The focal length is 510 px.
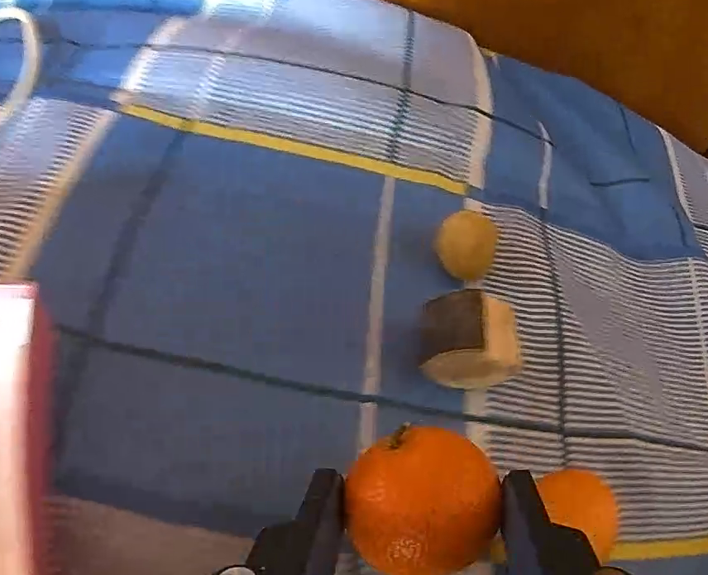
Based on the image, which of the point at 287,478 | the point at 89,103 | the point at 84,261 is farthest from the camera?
the point at 89,103

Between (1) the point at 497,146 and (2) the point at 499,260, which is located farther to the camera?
(1) the point at 497,146

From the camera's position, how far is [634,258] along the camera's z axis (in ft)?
0.782

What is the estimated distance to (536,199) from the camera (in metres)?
0.237

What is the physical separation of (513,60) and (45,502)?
13.51 inches

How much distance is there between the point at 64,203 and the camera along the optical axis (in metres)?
0.173

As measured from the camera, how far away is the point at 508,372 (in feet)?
0.527

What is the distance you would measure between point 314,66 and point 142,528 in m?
0.217

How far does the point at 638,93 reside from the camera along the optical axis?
13.09 inches

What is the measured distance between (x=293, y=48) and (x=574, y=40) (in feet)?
0.661

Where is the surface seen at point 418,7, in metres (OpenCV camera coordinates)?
(0.037, -0.192, 0.306)

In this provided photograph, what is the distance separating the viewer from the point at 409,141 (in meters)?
0.233

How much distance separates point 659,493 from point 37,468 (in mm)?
219

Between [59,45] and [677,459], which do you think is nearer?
[677,459]

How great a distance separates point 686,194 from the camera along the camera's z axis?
11.26 inches

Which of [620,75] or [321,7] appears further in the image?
[620,75]

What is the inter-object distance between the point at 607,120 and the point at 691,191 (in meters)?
0.078

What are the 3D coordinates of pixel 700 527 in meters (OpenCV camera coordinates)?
(0.143, 0.098, 0.159)

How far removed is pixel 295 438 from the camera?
0.493ft

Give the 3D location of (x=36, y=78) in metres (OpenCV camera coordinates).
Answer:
(-0.162, -0.109, 0.204)

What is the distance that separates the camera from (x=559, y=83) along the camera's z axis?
0.299 metres

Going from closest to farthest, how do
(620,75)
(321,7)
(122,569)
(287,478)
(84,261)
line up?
(122,569), (287,478), (84,261), (321,7), (620,75)

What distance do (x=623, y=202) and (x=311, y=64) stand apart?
0.184 m
